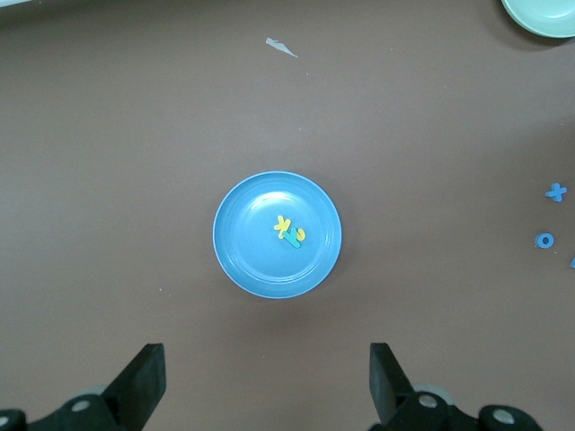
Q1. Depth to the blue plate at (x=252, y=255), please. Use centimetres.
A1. 55.5

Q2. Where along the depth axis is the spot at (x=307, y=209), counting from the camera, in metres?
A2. 0.550

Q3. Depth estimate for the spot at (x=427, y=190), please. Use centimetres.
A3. 55.4

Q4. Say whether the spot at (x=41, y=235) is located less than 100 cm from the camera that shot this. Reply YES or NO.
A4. YES

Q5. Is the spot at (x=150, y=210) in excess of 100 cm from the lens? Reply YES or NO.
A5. NO

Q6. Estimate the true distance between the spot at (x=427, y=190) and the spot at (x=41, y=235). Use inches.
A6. 24.6

